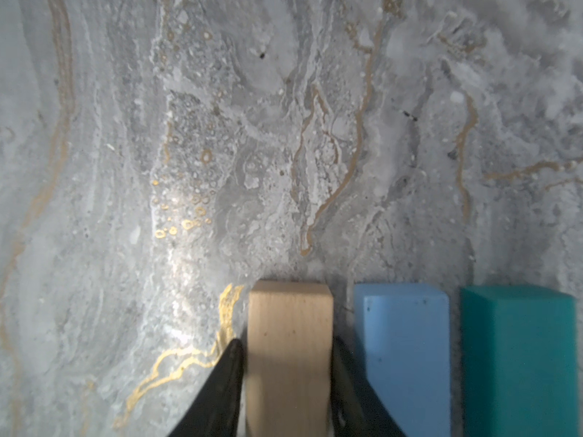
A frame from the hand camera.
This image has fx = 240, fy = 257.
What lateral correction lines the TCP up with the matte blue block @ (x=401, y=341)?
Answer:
Right: 3.8 centimeters
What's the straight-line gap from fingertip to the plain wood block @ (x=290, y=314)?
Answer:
2.7 centimeters
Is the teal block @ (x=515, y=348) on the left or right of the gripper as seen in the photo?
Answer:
Right
